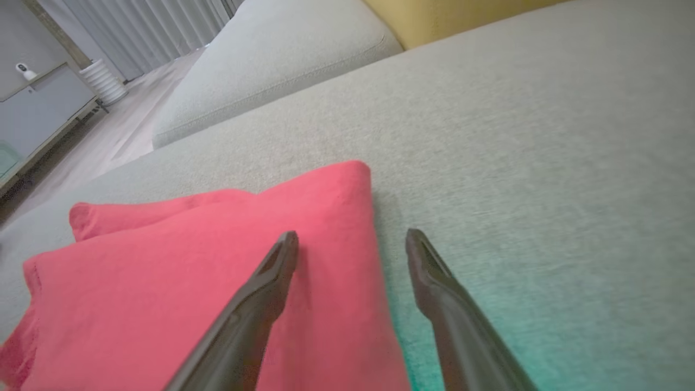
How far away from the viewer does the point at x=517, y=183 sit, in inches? Approximately 5.5 inches.
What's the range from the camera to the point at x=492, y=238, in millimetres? Looks like 127 millimetres.
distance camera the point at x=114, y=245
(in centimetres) Looks like 14.7 centimetres.
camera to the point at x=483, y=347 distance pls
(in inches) The point at x=483, y=347 sits about 2.4 inches away.
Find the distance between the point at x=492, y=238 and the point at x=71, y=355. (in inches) Looks like 8.2 inches.
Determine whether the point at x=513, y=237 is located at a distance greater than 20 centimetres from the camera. nope
